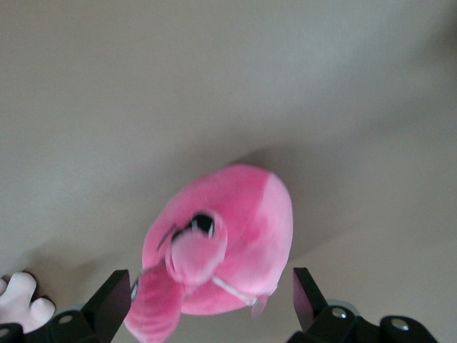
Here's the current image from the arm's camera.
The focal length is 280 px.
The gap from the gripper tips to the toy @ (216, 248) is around 2.9 centimeters.
